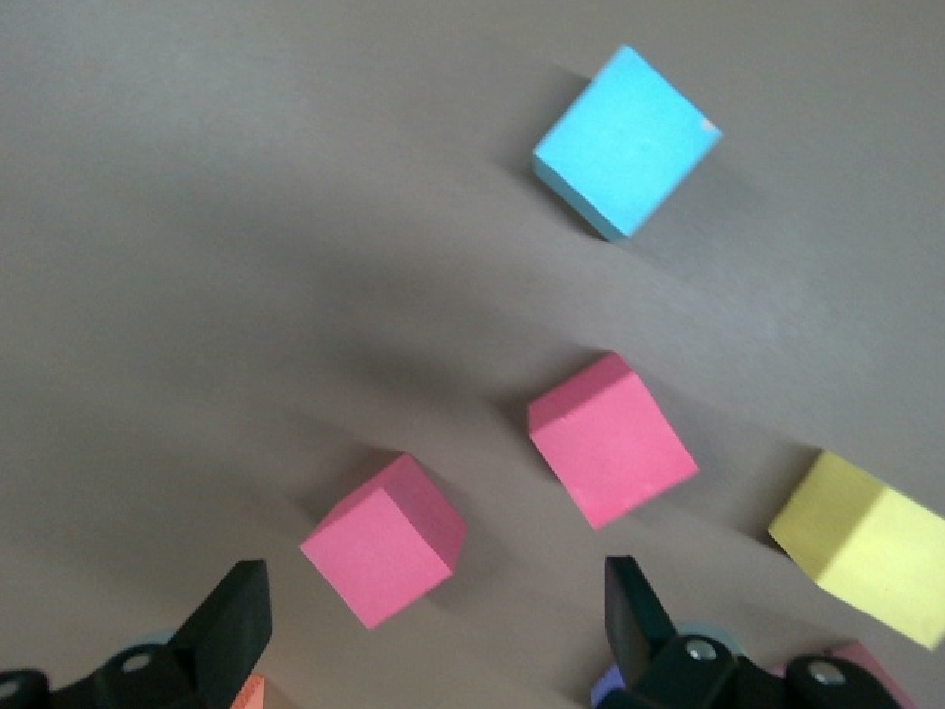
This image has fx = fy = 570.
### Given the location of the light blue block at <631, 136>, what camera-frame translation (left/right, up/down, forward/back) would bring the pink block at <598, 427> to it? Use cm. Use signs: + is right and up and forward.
1.1, 13.3, -2.0

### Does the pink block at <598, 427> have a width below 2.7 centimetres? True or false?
False.

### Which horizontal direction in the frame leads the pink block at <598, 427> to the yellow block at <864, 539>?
right

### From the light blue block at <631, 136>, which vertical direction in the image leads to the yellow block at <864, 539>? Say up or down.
down

